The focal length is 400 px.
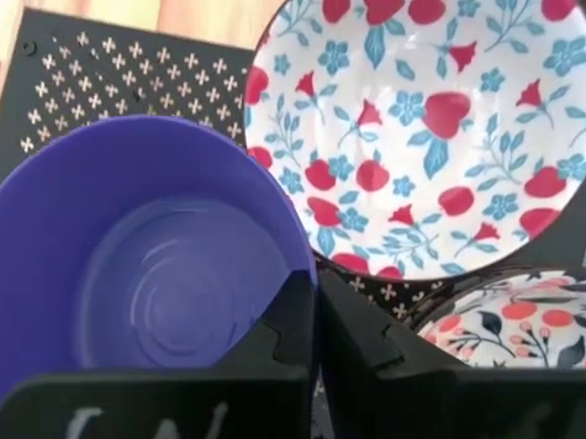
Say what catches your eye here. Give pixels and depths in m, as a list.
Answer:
- blue bowl (128, 269): 0.138 m

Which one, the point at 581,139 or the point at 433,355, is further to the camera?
the point at 581,139

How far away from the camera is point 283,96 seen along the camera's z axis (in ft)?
0.519

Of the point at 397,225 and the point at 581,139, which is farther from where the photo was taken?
the point at 397,225

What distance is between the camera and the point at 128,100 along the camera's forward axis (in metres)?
0.214

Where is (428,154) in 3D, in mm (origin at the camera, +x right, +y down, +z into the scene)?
(57, -27, 171)

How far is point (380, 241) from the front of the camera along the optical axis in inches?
6.13

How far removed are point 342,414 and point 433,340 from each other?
77 millimetres

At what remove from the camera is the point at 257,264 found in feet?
0.440

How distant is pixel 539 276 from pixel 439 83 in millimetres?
86

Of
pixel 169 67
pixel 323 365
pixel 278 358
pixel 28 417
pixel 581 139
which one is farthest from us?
pixel 169 67

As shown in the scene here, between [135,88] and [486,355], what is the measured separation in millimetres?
209

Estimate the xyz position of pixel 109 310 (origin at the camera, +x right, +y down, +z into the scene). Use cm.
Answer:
(-6.4, 3.2, 13.7)

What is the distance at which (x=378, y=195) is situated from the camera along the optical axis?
0.173 meters

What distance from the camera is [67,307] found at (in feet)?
0.436

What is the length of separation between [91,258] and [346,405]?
104 mm

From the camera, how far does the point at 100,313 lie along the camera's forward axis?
0.449 feet

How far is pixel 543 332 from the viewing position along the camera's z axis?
14.5cm
